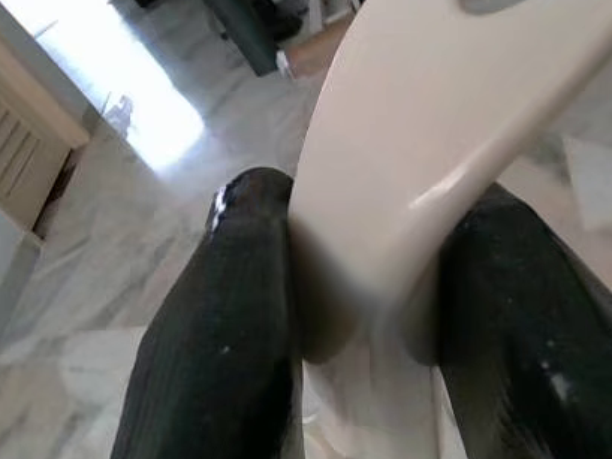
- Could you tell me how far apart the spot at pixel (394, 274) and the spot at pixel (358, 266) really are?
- ~0.4 centimeters
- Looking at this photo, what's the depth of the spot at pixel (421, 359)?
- ~8.1 centimeters
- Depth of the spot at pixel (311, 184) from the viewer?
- ~7.3 centimeters
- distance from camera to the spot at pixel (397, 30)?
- ~6.9 centimeters
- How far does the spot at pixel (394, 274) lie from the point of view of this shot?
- ~6.5 centimeters
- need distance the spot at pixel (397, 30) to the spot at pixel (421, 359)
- ~4.2 centimeters
